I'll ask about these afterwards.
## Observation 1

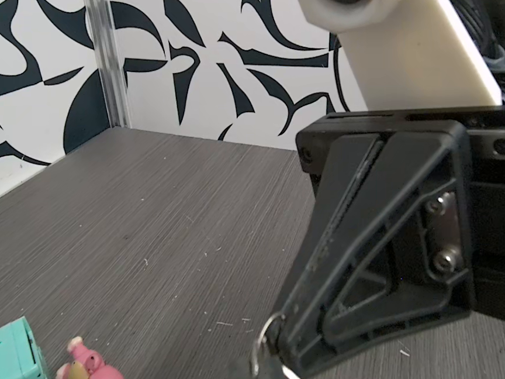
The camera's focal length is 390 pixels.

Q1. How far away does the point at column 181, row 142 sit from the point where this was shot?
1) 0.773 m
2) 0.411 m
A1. 1

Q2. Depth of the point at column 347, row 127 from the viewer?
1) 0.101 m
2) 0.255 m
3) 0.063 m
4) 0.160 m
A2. 4

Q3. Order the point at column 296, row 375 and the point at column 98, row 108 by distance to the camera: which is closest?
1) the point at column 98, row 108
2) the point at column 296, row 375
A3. 2

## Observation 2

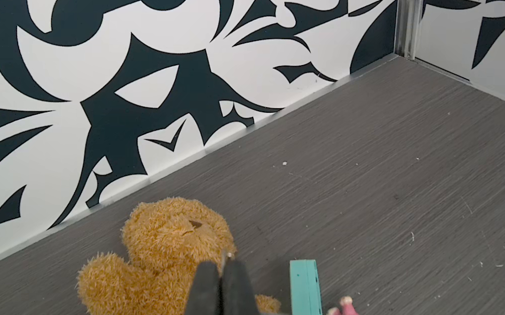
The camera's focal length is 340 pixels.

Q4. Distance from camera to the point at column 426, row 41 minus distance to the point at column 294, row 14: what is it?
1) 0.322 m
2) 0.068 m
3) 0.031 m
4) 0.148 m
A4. 4

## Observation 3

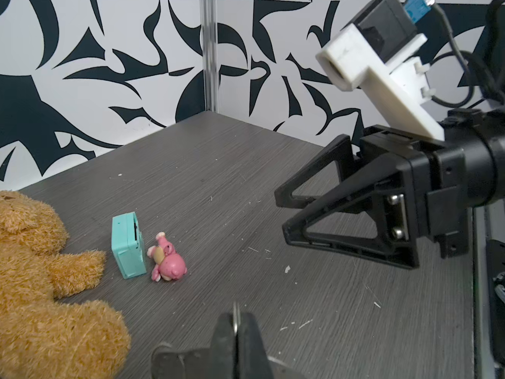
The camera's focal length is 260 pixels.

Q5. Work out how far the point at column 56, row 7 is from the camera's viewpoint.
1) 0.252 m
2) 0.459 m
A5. 2

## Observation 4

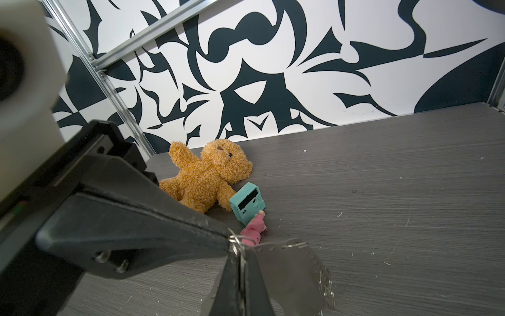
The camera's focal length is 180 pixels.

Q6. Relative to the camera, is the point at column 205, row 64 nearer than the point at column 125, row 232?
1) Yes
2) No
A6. 2

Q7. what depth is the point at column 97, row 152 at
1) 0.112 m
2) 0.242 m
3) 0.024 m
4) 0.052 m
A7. 1

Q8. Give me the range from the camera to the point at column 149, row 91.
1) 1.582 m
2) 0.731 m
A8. 2

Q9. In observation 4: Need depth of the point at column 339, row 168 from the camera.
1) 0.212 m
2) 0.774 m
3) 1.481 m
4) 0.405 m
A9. 4

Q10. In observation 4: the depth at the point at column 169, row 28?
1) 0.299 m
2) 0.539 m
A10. 2

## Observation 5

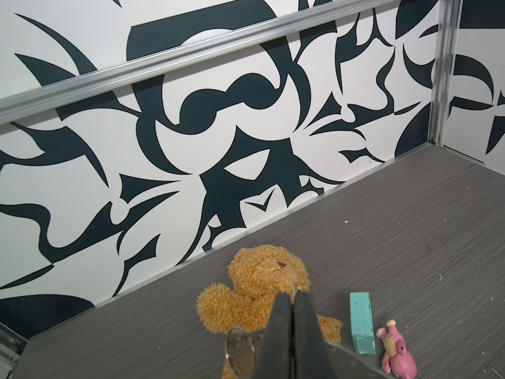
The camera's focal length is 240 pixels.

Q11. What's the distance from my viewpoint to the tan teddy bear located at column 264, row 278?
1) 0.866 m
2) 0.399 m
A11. 2

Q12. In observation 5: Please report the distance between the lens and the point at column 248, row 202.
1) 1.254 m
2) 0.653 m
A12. 2

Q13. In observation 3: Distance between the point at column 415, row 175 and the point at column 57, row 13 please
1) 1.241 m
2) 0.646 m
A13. 2

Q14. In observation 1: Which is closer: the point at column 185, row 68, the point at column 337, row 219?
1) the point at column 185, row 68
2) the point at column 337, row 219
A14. 2

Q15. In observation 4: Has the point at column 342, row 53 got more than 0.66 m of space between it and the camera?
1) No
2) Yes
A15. 1

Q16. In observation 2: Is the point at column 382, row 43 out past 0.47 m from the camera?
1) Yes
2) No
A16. 1

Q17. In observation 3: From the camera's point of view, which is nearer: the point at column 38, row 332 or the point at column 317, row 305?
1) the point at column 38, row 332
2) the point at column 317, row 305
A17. 1

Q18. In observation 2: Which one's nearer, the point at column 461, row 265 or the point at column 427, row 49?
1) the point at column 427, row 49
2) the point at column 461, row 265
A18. 2

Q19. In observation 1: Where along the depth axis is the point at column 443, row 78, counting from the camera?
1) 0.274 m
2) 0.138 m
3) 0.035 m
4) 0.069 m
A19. 2

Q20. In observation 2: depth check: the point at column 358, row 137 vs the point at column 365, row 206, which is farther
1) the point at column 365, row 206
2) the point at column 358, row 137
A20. 2

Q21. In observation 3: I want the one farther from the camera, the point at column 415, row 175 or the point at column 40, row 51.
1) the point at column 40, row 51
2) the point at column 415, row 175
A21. 1

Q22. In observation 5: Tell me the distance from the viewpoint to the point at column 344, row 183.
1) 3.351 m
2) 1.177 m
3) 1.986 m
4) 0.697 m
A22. 4

